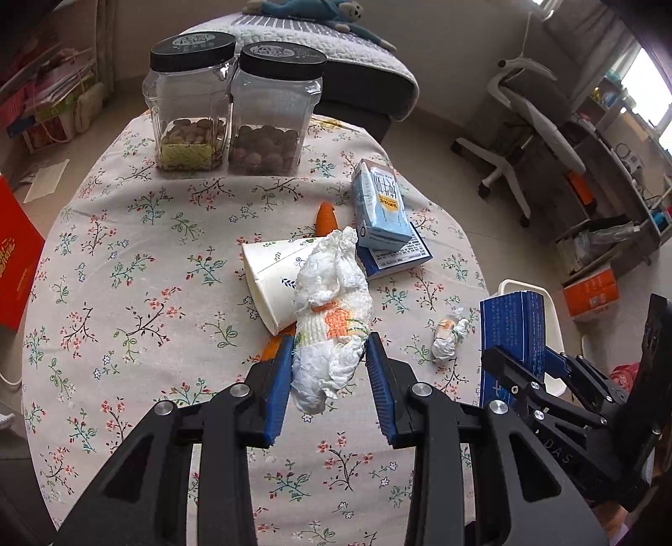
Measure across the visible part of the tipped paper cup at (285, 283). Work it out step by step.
Physical size ≈ 7.0 cm
Edges: (280, 240), (290, 323)
Size in the image = √((290 − 280)² + (323 − 240)²) = 84 px
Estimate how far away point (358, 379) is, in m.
0.229
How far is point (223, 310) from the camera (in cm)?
22.0
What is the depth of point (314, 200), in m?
0.306
